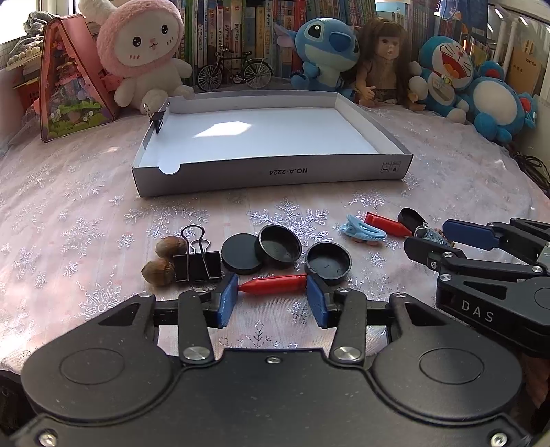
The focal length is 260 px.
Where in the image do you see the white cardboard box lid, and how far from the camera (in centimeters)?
(271, 170), 23.7 centimeters

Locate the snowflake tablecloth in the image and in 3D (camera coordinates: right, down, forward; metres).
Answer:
(86, 192), at (-0.210, -0.027, 0.231)

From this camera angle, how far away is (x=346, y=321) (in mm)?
76

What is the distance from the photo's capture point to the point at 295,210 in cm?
22.9

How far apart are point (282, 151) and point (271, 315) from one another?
0.20 metres

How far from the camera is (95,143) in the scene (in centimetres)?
31.9

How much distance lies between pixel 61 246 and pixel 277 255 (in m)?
0.20

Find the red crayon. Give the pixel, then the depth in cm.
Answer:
[273, 284], 16.2 cm

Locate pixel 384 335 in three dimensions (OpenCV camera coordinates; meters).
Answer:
(0.072, 0.077, 0.143)

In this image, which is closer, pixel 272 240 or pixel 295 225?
pixel 272 240

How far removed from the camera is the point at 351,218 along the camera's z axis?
8.01 inches

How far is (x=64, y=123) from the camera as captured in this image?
0.35 meters

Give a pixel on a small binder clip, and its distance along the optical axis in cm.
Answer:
(156, 116), 29.7 cm

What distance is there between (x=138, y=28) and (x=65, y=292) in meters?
0.39

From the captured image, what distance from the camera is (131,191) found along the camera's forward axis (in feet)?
0.78

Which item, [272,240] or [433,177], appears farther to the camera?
[433,177]

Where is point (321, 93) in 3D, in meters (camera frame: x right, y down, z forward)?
(0.086, -0.219, 0.413)

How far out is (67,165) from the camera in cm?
27.4

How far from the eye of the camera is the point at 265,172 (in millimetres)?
237

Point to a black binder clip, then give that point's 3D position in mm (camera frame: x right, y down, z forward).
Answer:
(196, 263), at (-52, 32, 168)

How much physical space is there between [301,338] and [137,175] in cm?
19.2

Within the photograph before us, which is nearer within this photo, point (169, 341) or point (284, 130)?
point (169, 341)
